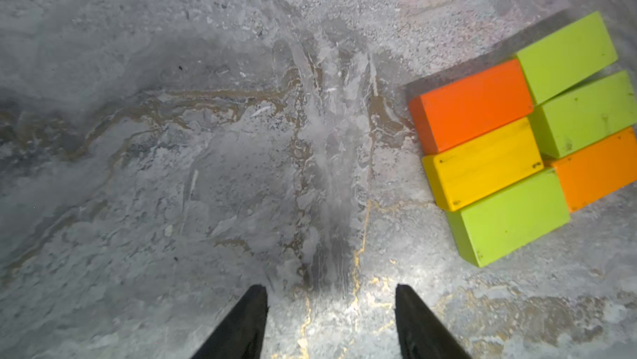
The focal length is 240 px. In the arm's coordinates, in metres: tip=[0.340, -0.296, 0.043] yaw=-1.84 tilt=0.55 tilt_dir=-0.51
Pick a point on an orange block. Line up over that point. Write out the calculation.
Orange block: at (462, 110)
Where the gripper would land: (323, 270)
Gap right in the picture ≈ 0.071 m
Gap up in the picture ≈ 0.079 m
Picture right, in the arm's axes = (cos(yaw), sin(yaw)) = (cos(-1.84), sin(-1.84)) = (-0.266, -0.964)
Picture up, in the arm's axes = (-sin(yaw), cos(yaw)) = (0.964, -0.266)
Move = gap right * picture right + gap up * picture up = 0.071 * (-0.266, -0.964) + 0.079 * (0.964, -0.266) = (0.057, -0.089) m
New position = tip + move = (0.340, -0.296) + (0.057, -0.089) = (0.397, -0.385) m
Length of the move = sqrt(0.057^2 + (-0.089)^2) = 0.106 m
Lined up to begin with (within 0.02 m)? 0.106 >= 0.02, so no
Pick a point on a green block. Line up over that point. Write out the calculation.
Green block: at (506, 220)
Where the gripper would land: (323, 270)
Gap right in the picture ≈ 0.095 m
Gap up in the picture ≈ 0.025 m
Picture right, in the arm's axes = (cos(yaw), sin(yaw)) = (cos(-1.84), sin(-1.84)) = (-0.266, -0.964)
Picture up, in the arm's axes = (-sin(yaw), cos(yaw)) = (0.964, -0.266)
Move = gap right * picture right + gap up * picture up = 0.095 * (-0.266, -0.964) + 0.025 * (0.964, -0.266) = (-0.001, -0.098) m
New position = tip + move = (0.340, -0.296) + (-0.001, -0.098) = (0.339, -0.394) m
Length of the move = sqrt((-0.001)^2 + (-0.098)^2) = 0.098 m
Lined up to begin with (within 0.02 m)? 0.098 >= 0.02, so no
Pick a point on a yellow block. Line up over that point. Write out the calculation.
Yellow block: at (495, 160)
Where the gripper would land: (323, 270)
Gap right in the picture ≈ 0.089 m
Gap up in the picture ≈ 0.055 m
Picture right, in the arm's axes = (cos(yaw), sin(yaw)) = (cos(-1.84), sin(-1.84)) = (-0.266, -0.964)
Picture up, in the arm's axes = (-sin(yaw), cos(yaw)) = (0.964, -0.266)
Move = gap right * picture right + gap up * picture up = 0.089 * (-0.266, -0.964) + 0.055 * (0.964, -0.266) = (0.029, -0.100) m
New position = tip + move = (0.340, -0.296) + (0.029, -0.100) = (0.369, -0.396) m
Length of the move = sqrt(0.029^2 + (-0.100)^2) = 0.104 m
Lined up to begin with (within 0.02 m)? 0.104 >= 0.02, so no
